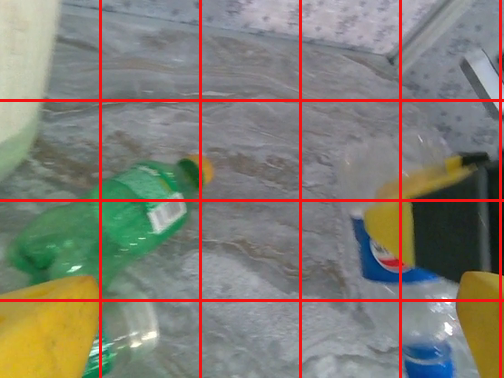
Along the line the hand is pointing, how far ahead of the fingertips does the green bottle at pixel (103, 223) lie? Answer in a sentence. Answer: Counting only the direction the gripper points, the green bottle at pixel (103, 223) is ahead of the jaw tips by 11.2 centimetres.
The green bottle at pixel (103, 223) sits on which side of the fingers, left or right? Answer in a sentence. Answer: Compared with the jaws, the green bottle at pixel (103, 223) is off to the left.
